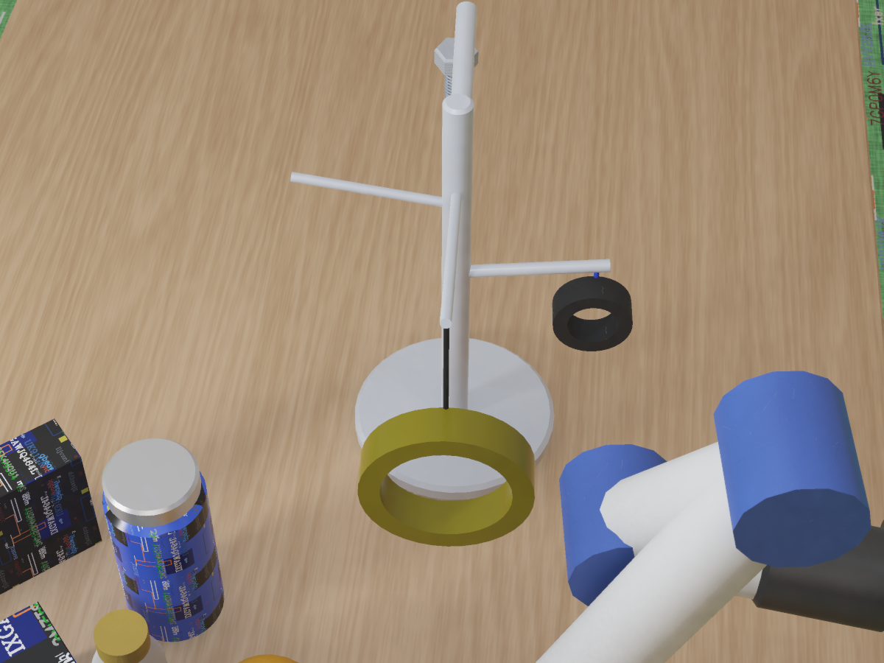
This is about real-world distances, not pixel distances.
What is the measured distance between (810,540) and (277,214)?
696mm

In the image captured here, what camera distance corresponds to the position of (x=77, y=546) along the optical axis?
1126 mm

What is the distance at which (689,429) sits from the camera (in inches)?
47.29

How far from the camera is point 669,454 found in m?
1.19

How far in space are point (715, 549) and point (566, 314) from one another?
0.35 metres

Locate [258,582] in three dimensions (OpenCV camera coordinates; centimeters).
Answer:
(-11.7, 16.1, 111.8)

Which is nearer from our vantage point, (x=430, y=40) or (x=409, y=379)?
(x=409, y=379)

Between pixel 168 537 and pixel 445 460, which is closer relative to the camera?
pixel 168 537

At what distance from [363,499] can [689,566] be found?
27.9 cm

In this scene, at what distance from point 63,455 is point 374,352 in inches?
10.34

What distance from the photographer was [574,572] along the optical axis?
2.773 feet

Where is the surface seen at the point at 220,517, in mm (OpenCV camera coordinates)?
(-146, 123, 1152)

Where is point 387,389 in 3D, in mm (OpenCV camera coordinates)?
(-37, 40, 1206)

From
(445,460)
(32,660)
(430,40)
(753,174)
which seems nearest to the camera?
(32,660)

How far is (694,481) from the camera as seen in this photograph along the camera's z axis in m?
0.77

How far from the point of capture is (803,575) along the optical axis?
0.84 metres

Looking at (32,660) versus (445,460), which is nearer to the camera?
(32,660)

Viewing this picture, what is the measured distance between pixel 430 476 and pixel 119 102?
0.47 metres

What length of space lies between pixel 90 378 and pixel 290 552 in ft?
0.69

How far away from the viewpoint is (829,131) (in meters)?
1.40

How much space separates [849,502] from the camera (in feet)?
2.32

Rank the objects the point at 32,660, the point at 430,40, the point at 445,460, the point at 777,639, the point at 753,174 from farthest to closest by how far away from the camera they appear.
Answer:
the point at 430,40, the point at 753,174, the point at 445,460, the point at 777,639, the point at 32,660

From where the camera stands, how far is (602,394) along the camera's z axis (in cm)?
122.2
